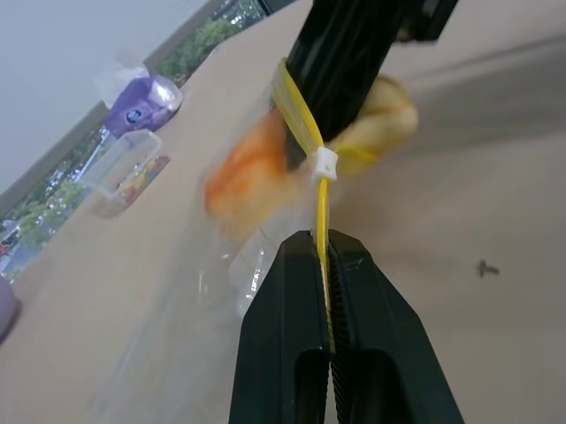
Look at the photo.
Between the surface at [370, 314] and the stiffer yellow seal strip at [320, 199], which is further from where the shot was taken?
The stiffer yellow seal strip at [320, 199] lies farther out.

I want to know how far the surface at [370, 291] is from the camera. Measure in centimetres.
It's 6.8 centimetres away.

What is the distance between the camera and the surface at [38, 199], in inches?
Estimated at 26.3 inches.

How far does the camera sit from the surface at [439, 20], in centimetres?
The depth is 11.3 centimetres.

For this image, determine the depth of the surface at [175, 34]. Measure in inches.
31.4 inches from the camera.

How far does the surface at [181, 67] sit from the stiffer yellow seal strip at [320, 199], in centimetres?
Just about 91.6 centimetres.

